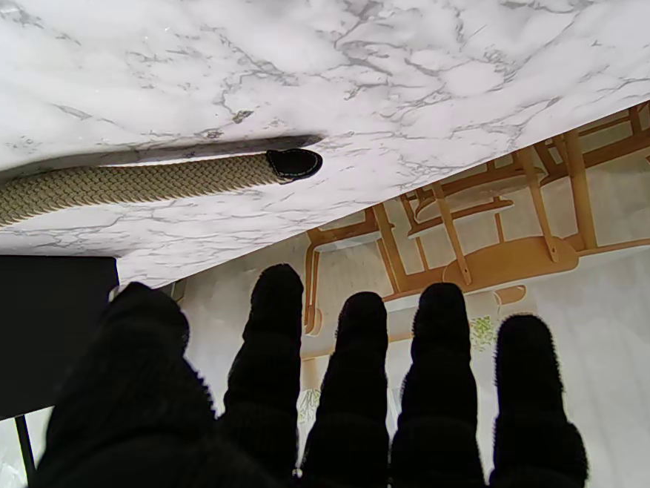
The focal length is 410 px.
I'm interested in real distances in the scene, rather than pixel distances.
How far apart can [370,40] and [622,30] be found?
0.154 m

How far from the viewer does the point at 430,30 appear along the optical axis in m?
0.193

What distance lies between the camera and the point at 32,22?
0.473 feet

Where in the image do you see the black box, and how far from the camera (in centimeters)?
[10,333], 37.4 centimeters

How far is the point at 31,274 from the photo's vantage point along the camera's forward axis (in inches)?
15.68

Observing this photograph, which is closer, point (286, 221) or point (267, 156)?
point (267, 156)

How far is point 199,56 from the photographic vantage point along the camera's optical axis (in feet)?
0.585

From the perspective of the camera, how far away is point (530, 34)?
21.2cm

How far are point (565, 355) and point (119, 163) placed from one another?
545 millimetres

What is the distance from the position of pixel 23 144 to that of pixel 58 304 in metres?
0.255

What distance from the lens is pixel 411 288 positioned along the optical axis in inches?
24.16

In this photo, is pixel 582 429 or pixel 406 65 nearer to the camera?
pixel 406 65

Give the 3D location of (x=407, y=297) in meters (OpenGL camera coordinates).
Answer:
(0.127, -0.082, -0.614)

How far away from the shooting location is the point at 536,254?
1.803 ft

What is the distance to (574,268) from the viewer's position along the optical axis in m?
0.527

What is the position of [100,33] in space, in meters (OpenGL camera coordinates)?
(-0.083, 0.078, -0.155)

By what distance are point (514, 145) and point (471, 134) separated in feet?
0.251
